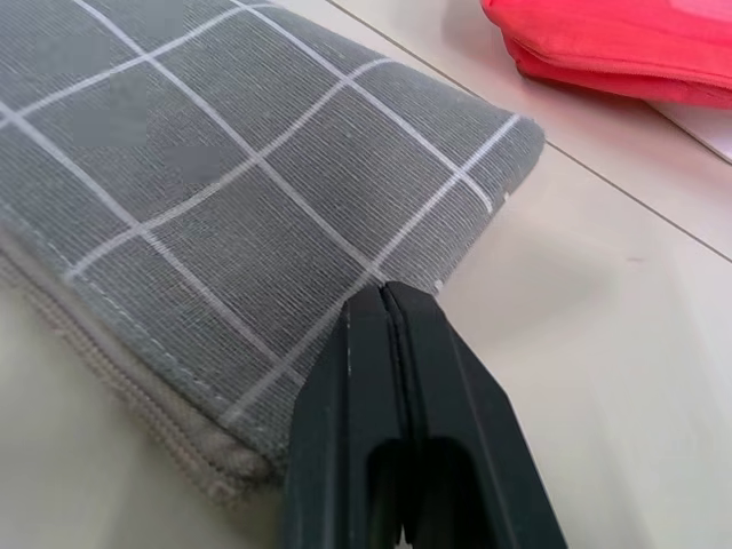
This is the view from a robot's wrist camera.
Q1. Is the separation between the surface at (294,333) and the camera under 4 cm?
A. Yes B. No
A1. B.

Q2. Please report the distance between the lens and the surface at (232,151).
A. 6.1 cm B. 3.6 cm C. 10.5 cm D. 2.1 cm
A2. C.

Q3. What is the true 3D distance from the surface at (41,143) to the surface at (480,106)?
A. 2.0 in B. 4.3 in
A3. B.

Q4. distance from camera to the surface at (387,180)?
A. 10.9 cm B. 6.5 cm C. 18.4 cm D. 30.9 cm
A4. A.

